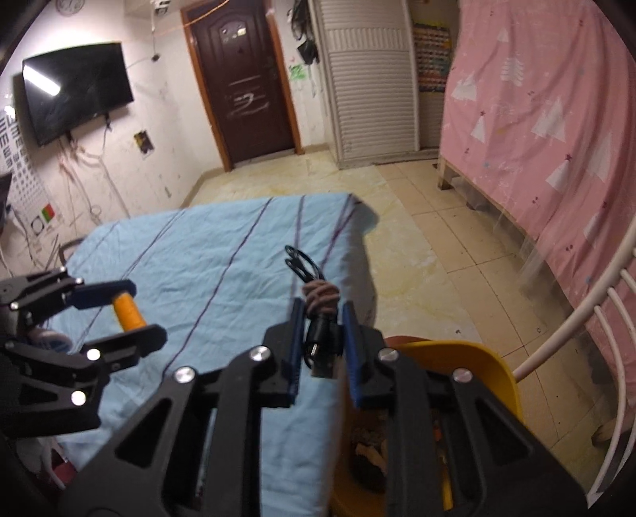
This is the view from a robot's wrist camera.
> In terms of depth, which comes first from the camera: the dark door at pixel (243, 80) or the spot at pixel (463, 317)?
the spot at pixel (463, 317)
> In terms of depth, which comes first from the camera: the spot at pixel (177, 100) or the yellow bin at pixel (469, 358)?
the yellow bin at pixel (469, 358)
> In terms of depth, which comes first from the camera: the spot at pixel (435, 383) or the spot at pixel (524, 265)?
the spot at pixel (435, 383)
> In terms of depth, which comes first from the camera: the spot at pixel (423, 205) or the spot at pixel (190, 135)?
the spot at pixel (423, 205)
